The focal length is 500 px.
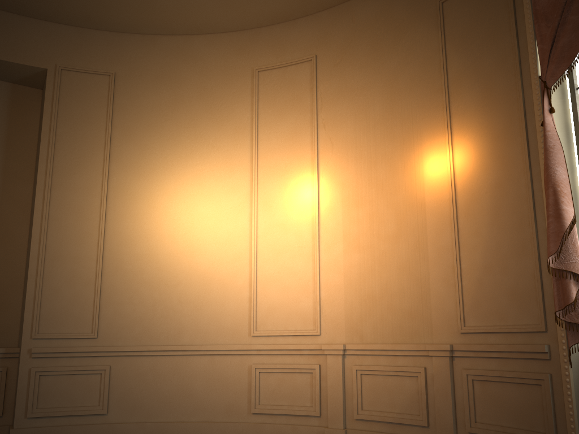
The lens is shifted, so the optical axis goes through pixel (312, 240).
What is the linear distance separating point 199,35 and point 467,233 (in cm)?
371

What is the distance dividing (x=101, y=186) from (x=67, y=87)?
112cm

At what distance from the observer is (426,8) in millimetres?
4416

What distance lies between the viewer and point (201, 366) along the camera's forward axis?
4874mm

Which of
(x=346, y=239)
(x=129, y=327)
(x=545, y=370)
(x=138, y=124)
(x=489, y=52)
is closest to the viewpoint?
(x=545, y=370)

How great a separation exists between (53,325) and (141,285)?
0.88m

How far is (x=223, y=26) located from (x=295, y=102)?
123cm

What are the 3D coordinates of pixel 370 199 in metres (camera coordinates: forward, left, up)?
(4.55, -0.52, 0.37)

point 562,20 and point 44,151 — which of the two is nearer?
point 562,20

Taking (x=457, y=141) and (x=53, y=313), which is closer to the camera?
(x=457, y=141)

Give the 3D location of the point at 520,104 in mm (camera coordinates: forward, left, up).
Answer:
(3531, -1463, 953)

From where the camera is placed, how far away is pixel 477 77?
3915mm

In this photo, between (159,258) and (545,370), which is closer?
(545,370)

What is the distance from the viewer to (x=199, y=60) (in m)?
5.50

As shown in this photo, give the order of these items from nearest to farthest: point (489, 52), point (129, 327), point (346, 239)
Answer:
point (489, 52) → point (346, 239) → point (129, 327)

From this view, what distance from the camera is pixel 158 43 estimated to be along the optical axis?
5.53m

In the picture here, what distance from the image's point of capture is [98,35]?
214 inches

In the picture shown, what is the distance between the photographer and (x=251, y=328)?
4832 millimetres

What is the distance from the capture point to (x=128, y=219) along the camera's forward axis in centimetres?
514

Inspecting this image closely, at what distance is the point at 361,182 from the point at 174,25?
2735mm

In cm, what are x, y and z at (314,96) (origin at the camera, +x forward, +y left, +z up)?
(504, -1, 145)

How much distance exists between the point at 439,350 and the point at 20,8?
5222 millimetres

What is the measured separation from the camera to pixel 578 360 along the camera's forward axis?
10.3 feet
